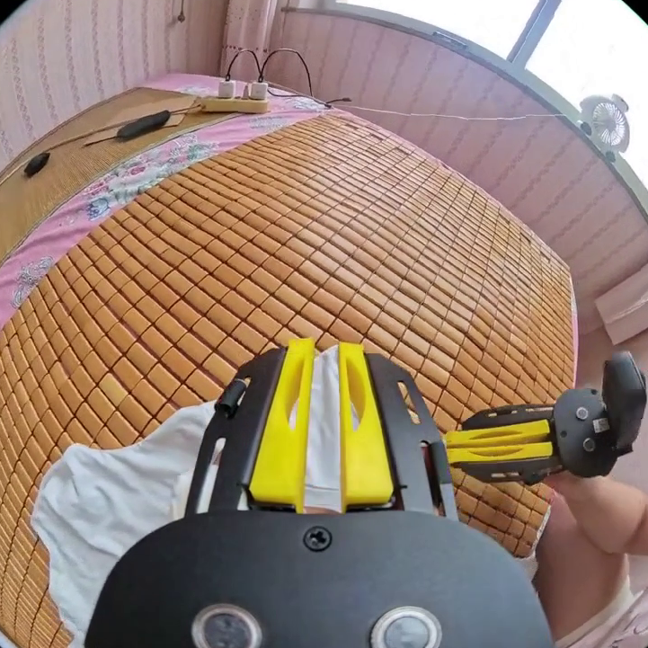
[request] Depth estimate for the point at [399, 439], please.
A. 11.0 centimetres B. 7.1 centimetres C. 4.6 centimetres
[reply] B
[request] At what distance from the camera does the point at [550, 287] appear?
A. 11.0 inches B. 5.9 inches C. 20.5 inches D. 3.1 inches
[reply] C
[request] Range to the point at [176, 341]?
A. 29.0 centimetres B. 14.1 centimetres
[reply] A
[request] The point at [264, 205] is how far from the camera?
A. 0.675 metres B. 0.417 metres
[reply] B
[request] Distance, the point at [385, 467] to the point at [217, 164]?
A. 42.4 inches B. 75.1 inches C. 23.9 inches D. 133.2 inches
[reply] C
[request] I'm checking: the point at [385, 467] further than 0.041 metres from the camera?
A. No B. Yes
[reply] B
